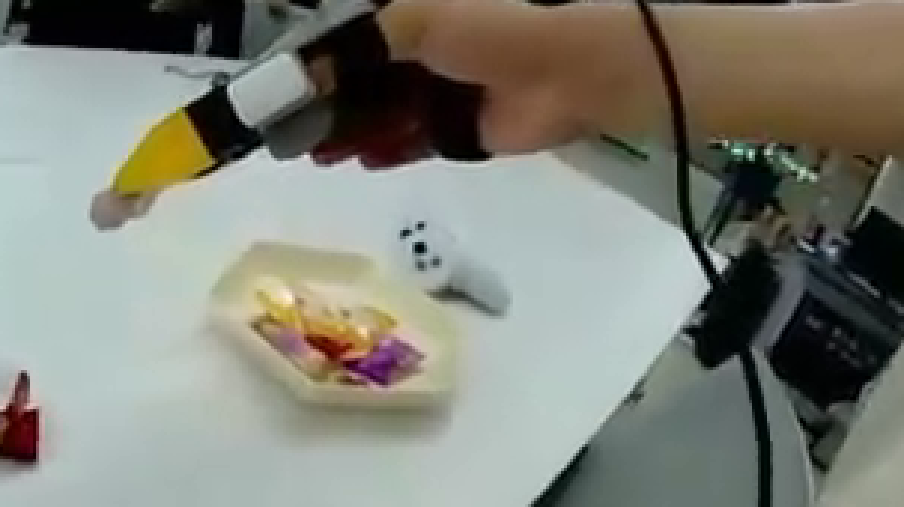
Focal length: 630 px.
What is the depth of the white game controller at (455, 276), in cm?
66.8
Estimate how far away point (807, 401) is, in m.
2.439
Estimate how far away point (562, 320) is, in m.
0.724
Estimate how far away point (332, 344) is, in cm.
46.5
